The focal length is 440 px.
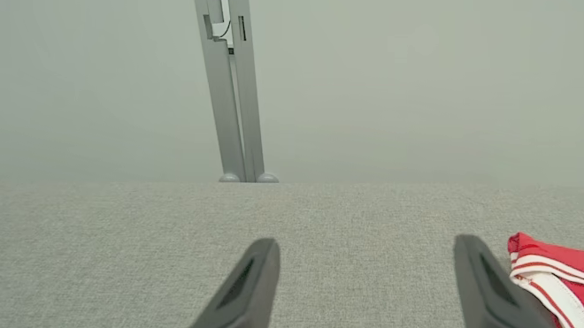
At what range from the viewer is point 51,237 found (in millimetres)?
393

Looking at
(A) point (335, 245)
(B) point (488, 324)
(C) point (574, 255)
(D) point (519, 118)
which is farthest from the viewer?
(D) point (519, 118)

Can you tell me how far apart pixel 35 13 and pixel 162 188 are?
1.454 ft

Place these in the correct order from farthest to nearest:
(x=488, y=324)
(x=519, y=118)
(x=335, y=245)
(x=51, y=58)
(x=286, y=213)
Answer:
(x=51, y=58)
(x=519, y=118)
(x=286, y=213)
(x=335, y=245)
(x=488, y=324)

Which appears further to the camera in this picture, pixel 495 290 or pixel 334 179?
pixel 334 179

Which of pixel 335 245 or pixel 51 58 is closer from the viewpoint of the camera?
pixel 335 245

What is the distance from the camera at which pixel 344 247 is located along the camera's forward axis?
357mm

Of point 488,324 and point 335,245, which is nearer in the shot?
point 488,324

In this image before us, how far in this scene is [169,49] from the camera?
736mm

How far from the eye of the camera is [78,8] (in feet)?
2.390

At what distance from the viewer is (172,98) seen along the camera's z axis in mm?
769

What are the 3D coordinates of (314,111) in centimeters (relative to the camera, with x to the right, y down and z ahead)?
(3.8, -8.5, 74.5)

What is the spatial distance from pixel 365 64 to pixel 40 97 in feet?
1.795

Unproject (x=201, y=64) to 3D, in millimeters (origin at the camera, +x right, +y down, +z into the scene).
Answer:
(-142, -156, 739)

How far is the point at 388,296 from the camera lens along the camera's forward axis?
30.0 centimetres

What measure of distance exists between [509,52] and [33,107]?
0.792 meters

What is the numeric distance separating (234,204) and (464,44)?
0.456m

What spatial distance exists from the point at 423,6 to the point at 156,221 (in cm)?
49.3

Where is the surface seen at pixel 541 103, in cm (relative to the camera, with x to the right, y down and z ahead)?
(41.0, -10.1, 68.7)

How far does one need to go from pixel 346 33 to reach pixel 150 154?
40.1 centimetres

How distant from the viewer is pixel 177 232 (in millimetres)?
388

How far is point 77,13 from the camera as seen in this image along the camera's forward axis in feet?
2.402

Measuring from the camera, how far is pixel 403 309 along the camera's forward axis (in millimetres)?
287
